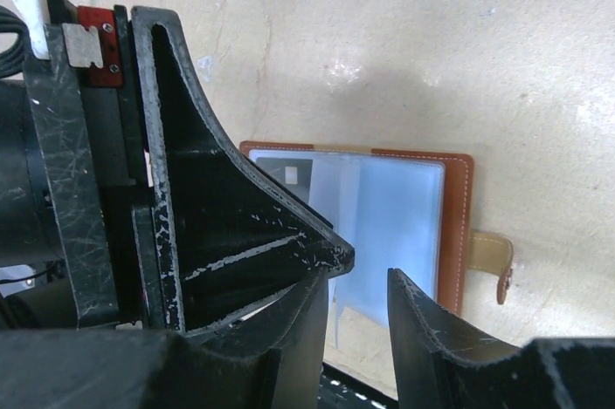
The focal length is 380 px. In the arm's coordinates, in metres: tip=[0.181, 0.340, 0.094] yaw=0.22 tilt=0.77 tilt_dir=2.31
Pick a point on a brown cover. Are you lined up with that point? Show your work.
Brown cover: at (458, 161)
Spot straight below the gripper: (411, 244)
Offset right in the image ≈ 0.022 m
Offset up in the image ≈ 0.044 m
Image right, in the arm's axes = (cos(yaw), sin(yaw)) = (cos(0.22), sin(0.22)) = (0.976, 0.218)
Image up, in the arm's axes = (-sin(yaw), cos(yaw)) = (-0.218, 0.976)
Move = offset right * image right + offset up * image up = 0.022 * (0.976, 0.218) + 0.044 * (-0.218, 0.976) = (0.012, 0.048) m
Goal = tip + move = (0.181, 0.340) + (0.012, 0.048) = (0.193, 0.388) m
Distance to move = sqrt(0.012^2 + 0.048^2) = 0.049 m
Lined up (within 0.02 m)? 0.049 >= 0.02, so no
